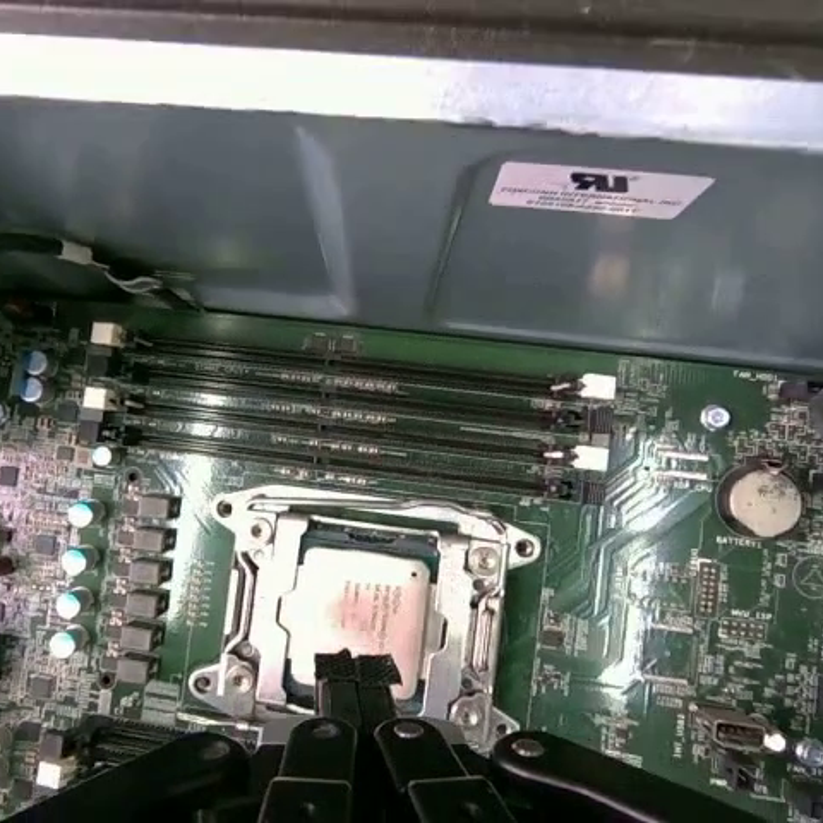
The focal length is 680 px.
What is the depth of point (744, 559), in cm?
20.2
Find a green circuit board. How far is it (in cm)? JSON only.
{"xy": [657, 568], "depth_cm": 20.4}
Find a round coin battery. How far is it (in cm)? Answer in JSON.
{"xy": [758, 498], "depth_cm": 19.7}
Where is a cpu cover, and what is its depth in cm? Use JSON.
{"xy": [468, 568], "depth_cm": 20.4}
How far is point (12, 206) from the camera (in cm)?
15.7
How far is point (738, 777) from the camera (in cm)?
19.5
